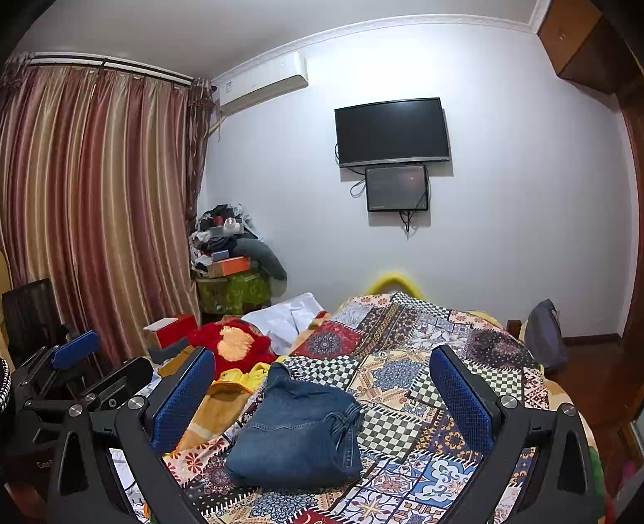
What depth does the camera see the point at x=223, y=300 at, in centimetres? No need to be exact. Roughly 175 centimetres.
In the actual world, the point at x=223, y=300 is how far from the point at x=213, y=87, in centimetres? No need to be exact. I get 211 centimetres.
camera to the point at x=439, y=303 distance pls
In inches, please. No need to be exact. Looks like 64 inches.
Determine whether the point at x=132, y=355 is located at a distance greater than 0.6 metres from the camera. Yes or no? yes
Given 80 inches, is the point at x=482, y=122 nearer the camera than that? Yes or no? yes
